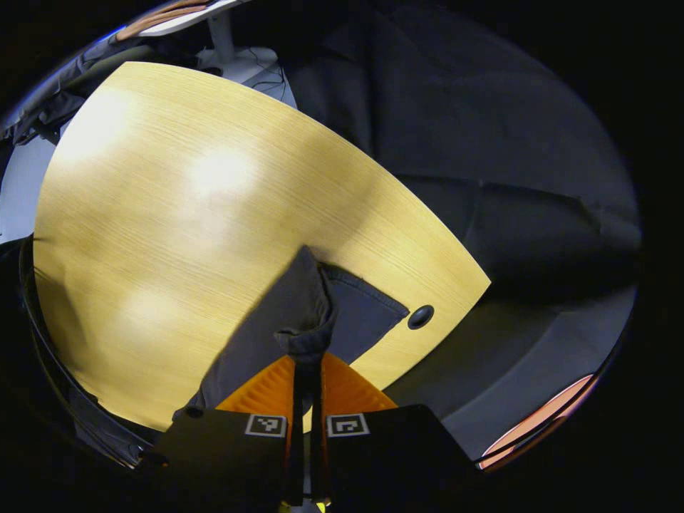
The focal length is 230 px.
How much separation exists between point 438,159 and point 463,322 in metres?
0.486

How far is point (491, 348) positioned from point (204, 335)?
0.499 meters

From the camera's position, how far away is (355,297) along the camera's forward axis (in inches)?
12.02

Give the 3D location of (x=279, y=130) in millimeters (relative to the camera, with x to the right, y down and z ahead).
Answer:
(-59, -148, 196)

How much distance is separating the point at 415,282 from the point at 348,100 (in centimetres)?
69.7

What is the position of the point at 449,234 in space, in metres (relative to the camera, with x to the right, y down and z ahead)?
(0.167, -0.039, 0.322)

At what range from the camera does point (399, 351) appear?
413 mm

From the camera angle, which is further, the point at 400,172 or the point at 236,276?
the point at 400,172

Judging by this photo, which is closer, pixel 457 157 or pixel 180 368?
pixel 180 368

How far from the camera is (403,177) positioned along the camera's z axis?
0.669 m

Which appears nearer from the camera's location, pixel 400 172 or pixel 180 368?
pixel 180 368

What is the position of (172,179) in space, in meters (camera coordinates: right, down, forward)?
(-0.173, -0.094, 0.177)

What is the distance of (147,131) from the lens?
0.140 metres

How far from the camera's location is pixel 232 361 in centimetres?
25.1

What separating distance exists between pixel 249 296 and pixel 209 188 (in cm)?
15.3

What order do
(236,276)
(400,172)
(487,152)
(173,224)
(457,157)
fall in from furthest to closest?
(400,172)
(457,157)
(487,152)
(236,276)
(173,224)

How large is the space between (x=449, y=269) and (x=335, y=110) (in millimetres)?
701

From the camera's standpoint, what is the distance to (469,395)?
301mm

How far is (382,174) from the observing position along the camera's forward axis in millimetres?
252

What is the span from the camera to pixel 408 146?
59.1 cm

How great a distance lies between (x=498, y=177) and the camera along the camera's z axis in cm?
43.9

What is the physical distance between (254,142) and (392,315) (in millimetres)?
333

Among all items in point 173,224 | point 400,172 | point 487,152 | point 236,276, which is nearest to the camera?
point 173,224
